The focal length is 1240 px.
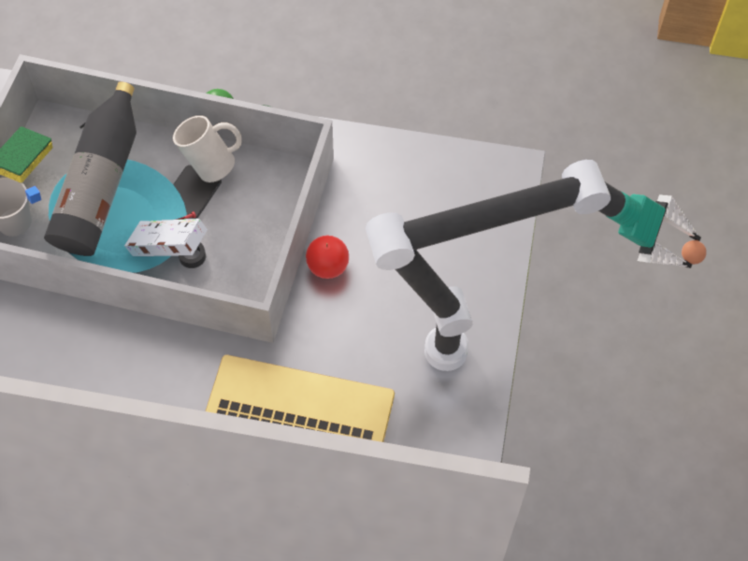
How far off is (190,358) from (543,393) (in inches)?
44.94

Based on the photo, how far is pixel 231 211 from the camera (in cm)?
227.2

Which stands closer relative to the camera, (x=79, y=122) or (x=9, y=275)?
(x=9, y=275)

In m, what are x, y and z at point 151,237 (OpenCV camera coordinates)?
(-0.387, -0.076, 2.156)

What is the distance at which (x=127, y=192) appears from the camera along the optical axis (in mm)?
2260

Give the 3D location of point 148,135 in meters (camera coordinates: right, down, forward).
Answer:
(-0.429, -0.276, 2.355)

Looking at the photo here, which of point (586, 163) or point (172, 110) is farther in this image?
point (172, 110)

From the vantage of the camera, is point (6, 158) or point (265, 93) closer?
point (6, 158)

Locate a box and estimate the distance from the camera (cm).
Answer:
(165,237), 213.3 cm

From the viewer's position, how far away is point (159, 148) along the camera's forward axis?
2.340m

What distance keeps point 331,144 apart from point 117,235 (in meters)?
0.420

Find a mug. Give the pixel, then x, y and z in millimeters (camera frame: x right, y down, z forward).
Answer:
(207, 147), at (-298, -238, 2213)

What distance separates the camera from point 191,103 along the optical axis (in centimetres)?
227.5

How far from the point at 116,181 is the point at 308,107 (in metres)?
1.343

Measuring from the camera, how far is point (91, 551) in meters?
2.090

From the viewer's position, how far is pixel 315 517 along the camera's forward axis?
170.8 centimetres

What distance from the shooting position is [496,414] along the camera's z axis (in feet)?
6.833

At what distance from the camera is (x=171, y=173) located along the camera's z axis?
2.313 metres

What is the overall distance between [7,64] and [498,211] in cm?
213.7
